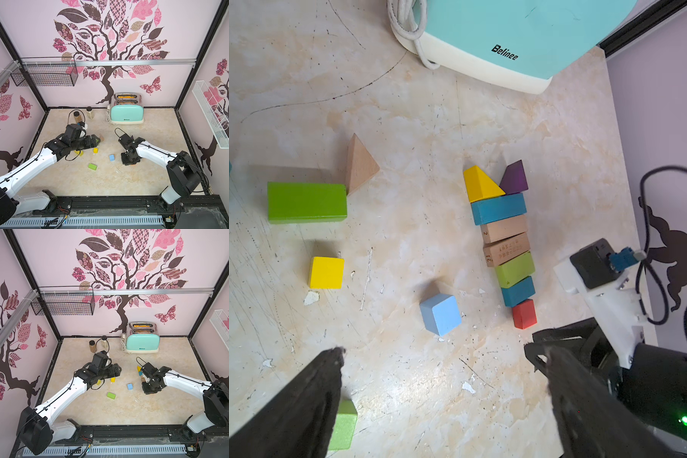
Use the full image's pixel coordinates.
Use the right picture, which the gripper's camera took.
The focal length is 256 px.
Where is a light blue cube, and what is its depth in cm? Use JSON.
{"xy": [440, 313], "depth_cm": 26.4}
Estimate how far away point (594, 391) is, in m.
0.071
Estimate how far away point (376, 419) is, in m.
0.246
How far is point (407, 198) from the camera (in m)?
0.297
